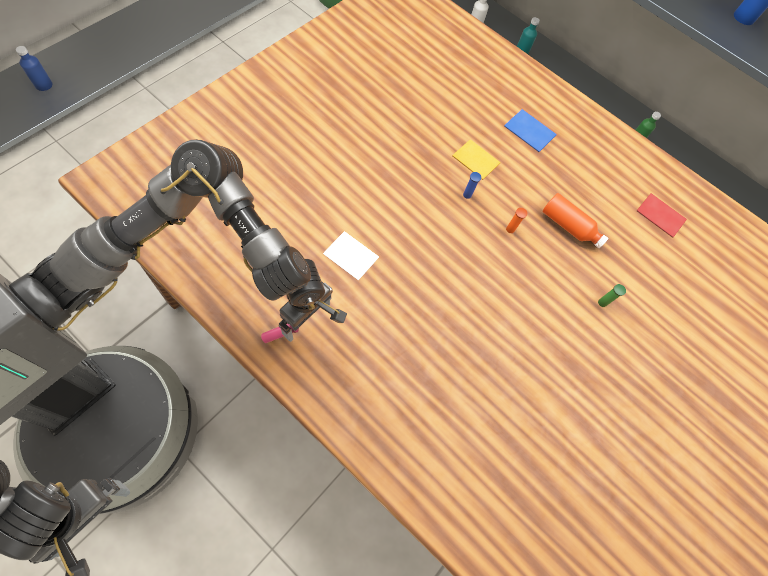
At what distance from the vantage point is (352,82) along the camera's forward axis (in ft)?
5.276

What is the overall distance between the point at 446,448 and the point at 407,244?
0.541 m

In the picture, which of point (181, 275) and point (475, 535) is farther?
point (181, 275)

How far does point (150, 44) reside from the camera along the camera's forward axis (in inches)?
103.60

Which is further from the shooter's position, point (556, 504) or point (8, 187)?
point (8, 187)

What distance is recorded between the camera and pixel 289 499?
188.7 cm

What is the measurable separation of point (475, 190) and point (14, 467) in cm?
187.3

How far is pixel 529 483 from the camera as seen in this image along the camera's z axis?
3.853 ft

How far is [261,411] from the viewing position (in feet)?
6.571

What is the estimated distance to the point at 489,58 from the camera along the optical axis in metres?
1.723

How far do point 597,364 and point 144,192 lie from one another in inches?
50.26

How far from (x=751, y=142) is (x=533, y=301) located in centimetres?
214.6

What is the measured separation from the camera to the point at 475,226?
4.733 ft

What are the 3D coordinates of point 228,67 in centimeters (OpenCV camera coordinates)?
(-82.2, -116.6, 269.4)

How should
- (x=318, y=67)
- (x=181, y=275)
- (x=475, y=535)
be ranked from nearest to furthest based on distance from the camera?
(x=475, y=535) → (x=181, y=275) → (x=318, y=67)

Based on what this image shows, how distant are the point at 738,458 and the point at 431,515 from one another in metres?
0.785

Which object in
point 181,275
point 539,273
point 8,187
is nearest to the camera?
point 181,275

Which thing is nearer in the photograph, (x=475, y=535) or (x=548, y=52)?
(x=475, y=535)

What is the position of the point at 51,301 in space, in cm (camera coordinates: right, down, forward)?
(-63.1, 2.6, 96.7)

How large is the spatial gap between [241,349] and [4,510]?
62.2 centimetres

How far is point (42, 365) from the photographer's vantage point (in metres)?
1.038

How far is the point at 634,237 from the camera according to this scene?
4.891 ft

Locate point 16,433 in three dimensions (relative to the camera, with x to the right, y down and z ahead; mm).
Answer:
(-1185, 469, 1643)
